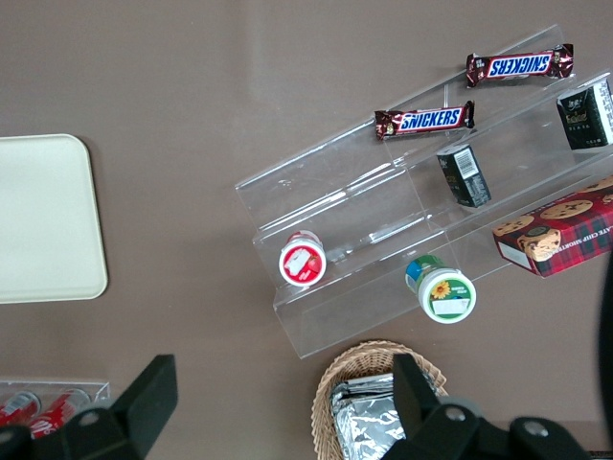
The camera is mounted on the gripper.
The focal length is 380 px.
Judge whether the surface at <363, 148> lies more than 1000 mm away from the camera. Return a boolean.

False

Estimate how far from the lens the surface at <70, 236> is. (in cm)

58

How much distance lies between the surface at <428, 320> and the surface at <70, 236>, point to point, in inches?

22

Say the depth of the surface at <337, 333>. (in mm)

490

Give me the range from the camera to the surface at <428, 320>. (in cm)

59

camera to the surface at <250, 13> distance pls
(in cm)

52

